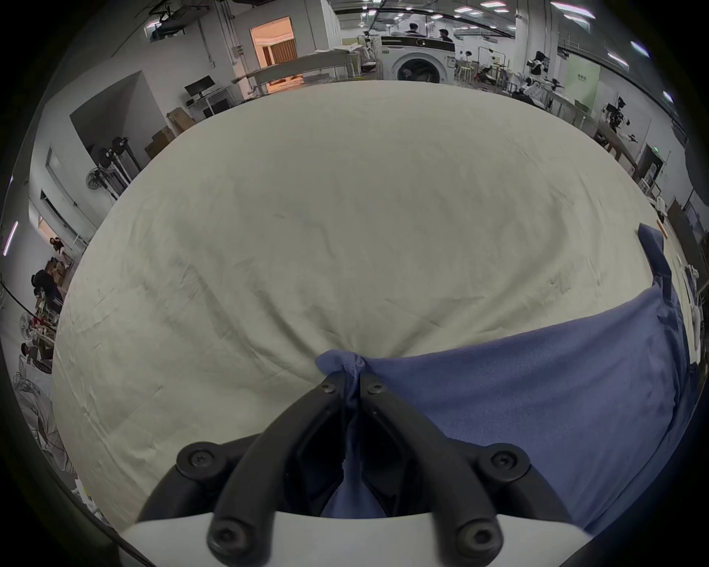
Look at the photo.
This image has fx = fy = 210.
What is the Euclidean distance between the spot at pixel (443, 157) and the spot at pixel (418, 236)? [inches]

Around 4.1 inches.

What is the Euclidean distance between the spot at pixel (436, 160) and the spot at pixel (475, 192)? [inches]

Around 2.1 inches.

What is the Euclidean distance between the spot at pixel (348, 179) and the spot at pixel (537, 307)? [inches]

Around 6.8 inches.

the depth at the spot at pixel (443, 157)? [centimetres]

Its depth is about 17.4 centimetres.

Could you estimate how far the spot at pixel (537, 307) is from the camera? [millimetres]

About 103 millimetres.

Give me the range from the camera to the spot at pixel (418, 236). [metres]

Somewhere near 0.147 metres.

